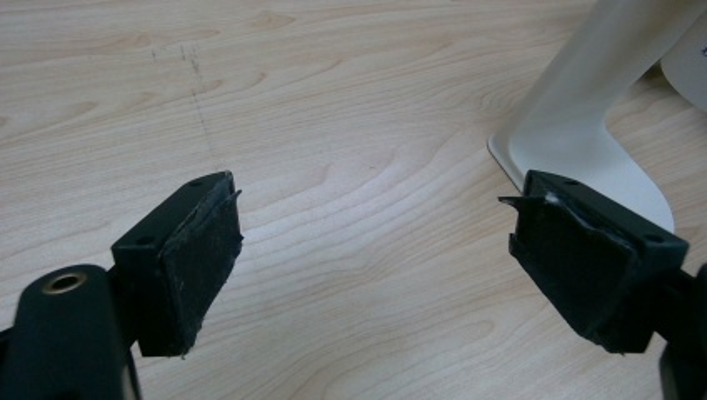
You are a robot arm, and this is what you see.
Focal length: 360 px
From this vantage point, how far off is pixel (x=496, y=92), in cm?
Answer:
31.3 centimeters
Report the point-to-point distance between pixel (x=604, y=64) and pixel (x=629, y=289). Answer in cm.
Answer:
19.5 centimeters
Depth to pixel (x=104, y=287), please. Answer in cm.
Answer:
6.5 centimeters
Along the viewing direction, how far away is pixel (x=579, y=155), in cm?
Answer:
27.2 centimeters
